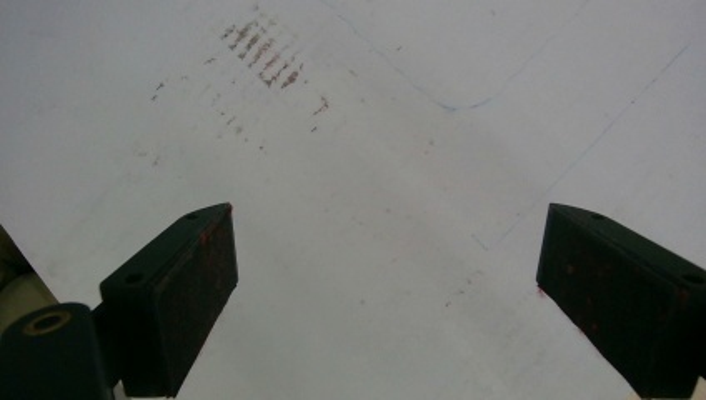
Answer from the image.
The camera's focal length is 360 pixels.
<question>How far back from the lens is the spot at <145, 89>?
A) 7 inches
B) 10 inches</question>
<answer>B</answer>
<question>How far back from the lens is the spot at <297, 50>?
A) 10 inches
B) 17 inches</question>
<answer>A</answer>
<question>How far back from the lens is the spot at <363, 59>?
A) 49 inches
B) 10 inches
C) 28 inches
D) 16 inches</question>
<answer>B</answer>
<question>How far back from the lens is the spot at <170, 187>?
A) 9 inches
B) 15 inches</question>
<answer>A</answer>
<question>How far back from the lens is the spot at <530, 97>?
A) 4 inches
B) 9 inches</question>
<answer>B</answer>
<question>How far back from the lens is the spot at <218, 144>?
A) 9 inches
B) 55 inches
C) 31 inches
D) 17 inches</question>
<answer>A</answer>
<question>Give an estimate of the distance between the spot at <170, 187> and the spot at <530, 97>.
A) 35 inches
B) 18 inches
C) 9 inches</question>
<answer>C</answer>
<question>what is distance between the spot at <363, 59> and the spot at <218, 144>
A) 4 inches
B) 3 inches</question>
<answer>A</answer>
